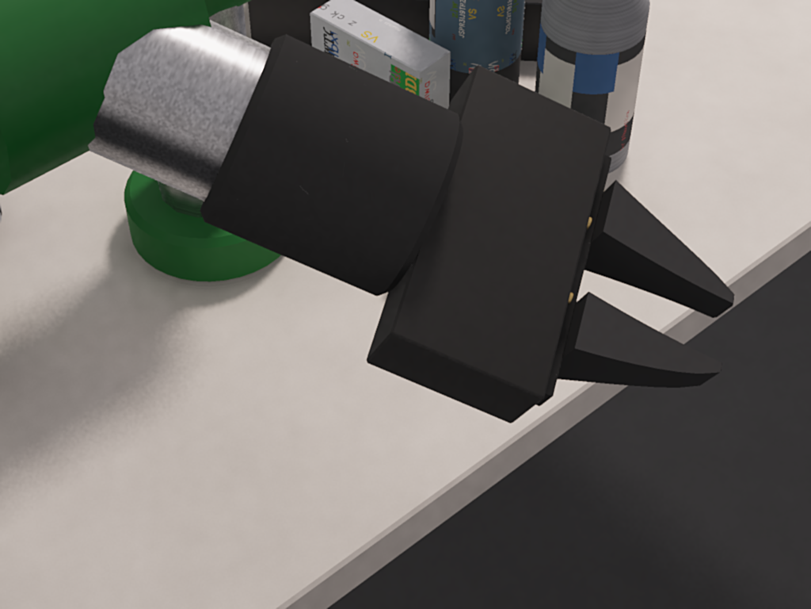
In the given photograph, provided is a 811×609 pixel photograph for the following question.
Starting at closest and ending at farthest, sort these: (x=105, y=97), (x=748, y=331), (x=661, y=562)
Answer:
(x=105, y=97), (x=661, y=562), (x=748, y=331)

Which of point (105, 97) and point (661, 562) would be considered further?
point (661, 562)

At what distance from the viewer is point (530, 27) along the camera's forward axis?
0.949 m

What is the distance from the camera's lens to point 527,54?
0.965 metres

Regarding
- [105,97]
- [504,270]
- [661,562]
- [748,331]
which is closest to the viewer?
[105,97]

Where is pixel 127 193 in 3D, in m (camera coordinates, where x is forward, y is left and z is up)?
(0.826, 0.163, 0.065)

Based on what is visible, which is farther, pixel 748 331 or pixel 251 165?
pixel 748 331

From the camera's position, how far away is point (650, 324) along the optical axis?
0.799 metres

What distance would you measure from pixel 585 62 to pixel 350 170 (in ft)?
1.242

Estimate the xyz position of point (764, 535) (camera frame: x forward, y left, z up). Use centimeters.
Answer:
(149.1, -38.1, -24.5)

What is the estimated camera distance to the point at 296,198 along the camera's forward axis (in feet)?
1.572

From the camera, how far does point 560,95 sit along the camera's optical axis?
2.778 ft

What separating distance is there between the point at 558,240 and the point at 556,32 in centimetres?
33.3

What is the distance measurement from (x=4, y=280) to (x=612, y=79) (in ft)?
1.237

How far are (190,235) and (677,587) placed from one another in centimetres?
83.1

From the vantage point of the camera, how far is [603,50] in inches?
32.09

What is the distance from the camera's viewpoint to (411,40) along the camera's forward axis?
86.4cm

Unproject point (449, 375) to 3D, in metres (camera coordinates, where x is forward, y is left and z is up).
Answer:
(0.492, -0.015, -0.025)

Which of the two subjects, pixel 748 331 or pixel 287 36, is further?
pixel 748 331

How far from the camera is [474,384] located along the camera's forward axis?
49.2 cm

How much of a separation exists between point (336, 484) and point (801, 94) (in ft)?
1.447

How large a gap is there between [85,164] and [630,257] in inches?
18.42

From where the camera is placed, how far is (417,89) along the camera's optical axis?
2.799ft
